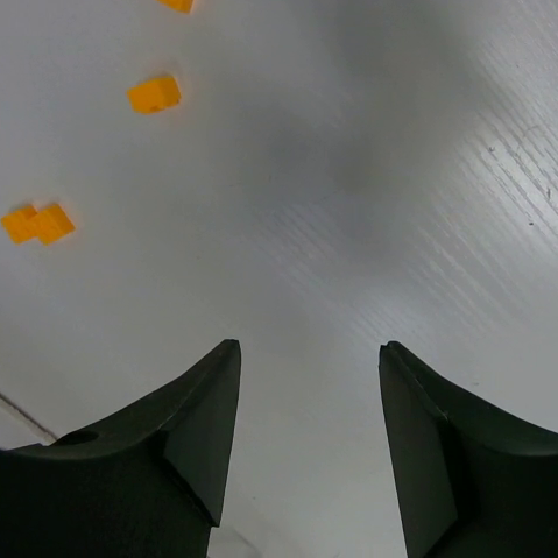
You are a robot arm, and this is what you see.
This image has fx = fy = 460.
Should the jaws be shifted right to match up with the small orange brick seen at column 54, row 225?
no

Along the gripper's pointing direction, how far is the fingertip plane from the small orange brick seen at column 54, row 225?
9.8 centimetres forward.

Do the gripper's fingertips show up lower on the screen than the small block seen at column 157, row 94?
Yes.

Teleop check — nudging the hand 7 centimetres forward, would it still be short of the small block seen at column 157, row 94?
yes

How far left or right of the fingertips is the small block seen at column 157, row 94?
Something like 6.3 centimetres left.

